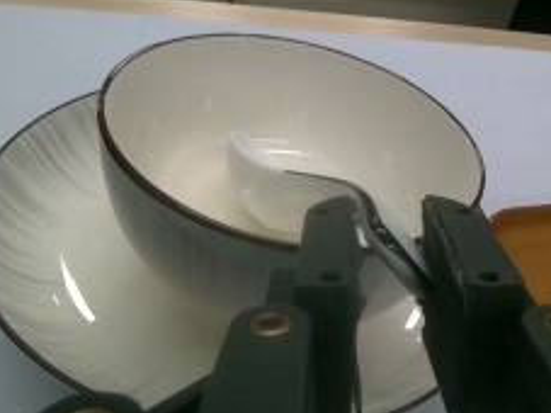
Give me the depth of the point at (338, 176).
around 0.205 meters

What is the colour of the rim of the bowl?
Dark brown

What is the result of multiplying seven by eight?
Seven multiplied by eight is fifty-six.

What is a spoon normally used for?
A spoon is normally used for eating, stirring or serving food.

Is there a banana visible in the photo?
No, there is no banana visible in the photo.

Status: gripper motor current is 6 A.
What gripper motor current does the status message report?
6 A

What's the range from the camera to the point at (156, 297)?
around 0.185 meters

